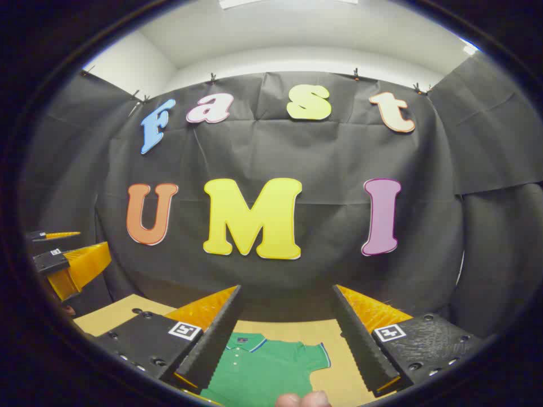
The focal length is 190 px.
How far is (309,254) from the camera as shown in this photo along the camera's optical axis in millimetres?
591

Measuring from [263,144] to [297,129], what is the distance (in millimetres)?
173

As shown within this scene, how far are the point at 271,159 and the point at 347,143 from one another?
0.347m

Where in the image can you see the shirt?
(266, 368)

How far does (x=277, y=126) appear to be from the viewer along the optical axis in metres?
0.729

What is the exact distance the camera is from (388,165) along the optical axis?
654mm

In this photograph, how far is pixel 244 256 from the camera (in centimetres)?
60.9

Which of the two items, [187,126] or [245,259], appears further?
[187,126]

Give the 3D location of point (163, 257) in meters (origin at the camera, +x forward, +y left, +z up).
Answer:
(0.622, 0.458, -0.247)

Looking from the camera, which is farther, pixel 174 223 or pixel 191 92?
pixel 191 92

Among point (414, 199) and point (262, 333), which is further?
point (414, 199)

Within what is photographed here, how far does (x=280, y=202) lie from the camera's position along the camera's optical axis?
2.100 ft

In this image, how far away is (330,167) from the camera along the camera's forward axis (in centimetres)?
67.7

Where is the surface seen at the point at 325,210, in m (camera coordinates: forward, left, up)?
(0.626, -0.193, -0.026)

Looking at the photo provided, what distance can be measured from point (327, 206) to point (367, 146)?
0.386m

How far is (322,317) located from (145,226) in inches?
34.84

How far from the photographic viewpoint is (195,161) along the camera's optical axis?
0.703 metres

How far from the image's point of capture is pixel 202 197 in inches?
26.15
